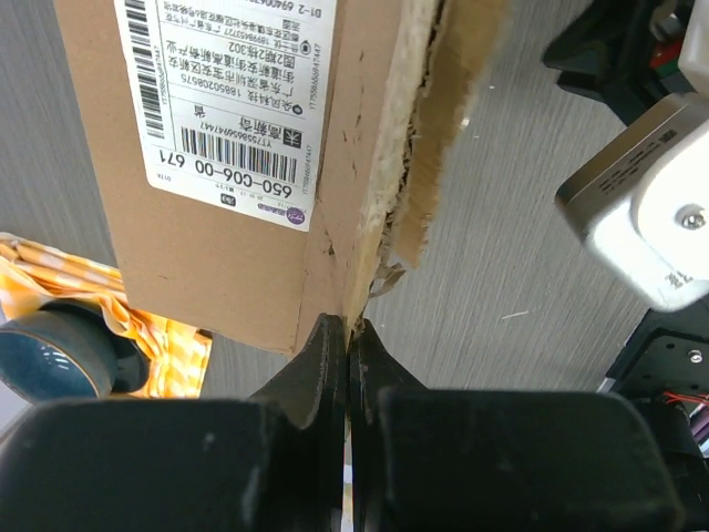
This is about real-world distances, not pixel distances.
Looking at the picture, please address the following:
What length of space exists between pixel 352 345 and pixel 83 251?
46.4cm

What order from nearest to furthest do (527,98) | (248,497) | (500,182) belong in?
(248,497)
(527,98)
(500,182)

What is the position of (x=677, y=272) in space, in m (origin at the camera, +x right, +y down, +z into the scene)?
(0.081, 0.001, 0.108)

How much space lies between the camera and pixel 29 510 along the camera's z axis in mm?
29

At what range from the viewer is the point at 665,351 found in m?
0.38

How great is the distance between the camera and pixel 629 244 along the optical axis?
0.11 m

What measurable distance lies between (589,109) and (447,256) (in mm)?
152

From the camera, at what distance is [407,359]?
1.499ft

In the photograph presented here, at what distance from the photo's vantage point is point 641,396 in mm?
404

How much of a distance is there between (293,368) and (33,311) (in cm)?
52.0

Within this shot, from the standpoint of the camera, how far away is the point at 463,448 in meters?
0.03

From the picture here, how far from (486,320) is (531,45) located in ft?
0.76

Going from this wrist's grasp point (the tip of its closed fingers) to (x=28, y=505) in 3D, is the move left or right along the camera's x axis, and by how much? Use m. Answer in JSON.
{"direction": "left", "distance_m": 0.019}

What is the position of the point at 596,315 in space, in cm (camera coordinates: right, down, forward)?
(21.0, 4.1, 37.7)

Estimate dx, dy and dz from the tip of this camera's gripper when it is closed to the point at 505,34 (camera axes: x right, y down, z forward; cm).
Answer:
(9.9, -16.6, 12.4)

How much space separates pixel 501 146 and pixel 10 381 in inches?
23.17

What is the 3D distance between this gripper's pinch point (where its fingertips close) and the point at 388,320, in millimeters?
287

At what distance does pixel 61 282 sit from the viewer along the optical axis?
1.519 ft

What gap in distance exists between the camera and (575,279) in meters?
0.36

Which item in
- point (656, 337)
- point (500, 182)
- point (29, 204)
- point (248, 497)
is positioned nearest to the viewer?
point (248, 497)

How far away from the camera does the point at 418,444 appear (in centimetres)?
3.2

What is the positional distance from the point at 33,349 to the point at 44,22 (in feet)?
1.18

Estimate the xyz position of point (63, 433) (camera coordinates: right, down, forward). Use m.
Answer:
(-0.022, 0.012, 0.032)

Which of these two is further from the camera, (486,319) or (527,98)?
(486,319)

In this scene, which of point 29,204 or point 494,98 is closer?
point 494,98

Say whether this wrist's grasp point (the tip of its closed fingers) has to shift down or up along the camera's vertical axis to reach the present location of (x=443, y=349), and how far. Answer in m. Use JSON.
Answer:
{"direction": "down", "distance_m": 0.064}

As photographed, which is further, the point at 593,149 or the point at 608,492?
the point at 593,149
